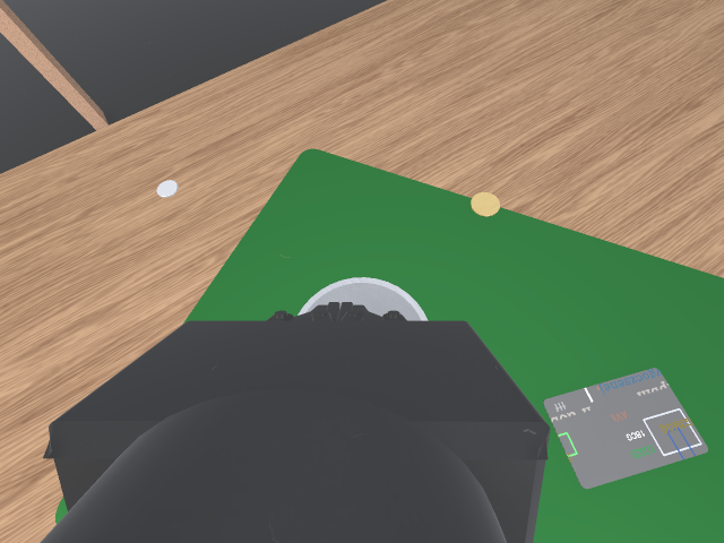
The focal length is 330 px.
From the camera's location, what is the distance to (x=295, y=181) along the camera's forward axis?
326mm

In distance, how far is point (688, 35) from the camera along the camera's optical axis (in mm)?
379

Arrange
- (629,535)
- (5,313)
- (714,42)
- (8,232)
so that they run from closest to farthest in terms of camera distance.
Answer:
(629,535)
(5,313)
(8,232)
(714,42)

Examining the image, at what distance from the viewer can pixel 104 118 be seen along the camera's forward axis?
145.1 centimetres

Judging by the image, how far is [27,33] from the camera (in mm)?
1143

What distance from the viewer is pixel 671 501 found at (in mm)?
203

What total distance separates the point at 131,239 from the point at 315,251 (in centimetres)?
17.4

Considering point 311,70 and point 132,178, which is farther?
point 311,70

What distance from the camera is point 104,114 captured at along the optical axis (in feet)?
4.869

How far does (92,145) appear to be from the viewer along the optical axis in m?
0.367

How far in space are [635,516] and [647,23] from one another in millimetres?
508

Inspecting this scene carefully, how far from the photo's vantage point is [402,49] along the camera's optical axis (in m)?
0.402

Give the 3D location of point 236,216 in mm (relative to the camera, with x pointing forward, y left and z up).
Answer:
(314, 117, 51)

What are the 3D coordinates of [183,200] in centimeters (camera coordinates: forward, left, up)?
(32.6, 17.3, 6.9)

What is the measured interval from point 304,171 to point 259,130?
0.080m

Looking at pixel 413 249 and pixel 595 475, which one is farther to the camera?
pixel 413 249

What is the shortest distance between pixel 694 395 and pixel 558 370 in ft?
0.284
